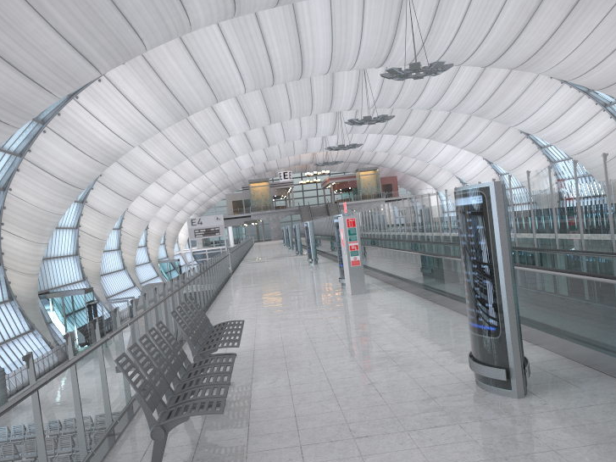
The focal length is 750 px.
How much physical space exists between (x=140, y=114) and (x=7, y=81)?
17.8 m

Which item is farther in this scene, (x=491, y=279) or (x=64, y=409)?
(x=491, y=279)

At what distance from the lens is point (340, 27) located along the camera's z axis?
43848mm

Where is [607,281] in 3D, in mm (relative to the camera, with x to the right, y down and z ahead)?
(2758, 461, 6853)

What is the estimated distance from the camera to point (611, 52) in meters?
46.6

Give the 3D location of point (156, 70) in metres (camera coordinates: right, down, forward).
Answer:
(-8.56, -9.05, 42.72)

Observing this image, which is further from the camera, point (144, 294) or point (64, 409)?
point (144, 294)

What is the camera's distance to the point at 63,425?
5.52 metres

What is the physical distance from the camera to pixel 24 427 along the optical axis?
4.70 metres

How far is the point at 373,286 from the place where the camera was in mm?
18628

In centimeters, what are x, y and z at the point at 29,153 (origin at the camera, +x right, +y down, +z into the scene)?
(-1571, -440, 4284)

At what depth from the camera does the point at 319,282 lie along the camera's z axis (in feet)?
72.1

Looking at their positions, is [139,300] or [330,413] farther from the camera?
[139,300]

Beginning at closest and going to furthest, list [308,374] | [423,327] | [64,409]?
[64,409] < [308,374] < [423,327]

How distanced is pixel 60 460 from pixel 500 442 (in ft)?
10.2

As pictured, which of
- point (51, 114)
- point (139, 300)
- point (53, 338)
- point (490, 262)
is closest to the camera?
point (490, 262)

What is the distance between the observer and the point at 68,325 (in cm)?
5144

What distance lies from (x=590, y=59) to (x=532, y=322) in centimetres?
4331

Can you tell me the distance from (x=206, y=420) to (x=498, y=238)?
10.2ft

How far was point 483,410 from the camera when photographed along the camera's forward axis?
6.18 meters

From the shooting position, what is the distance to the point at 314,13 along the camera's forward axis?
139 feet

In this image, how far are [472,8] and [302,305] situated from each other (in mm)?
32589

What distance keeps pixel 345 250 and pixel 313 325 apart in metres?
4.67
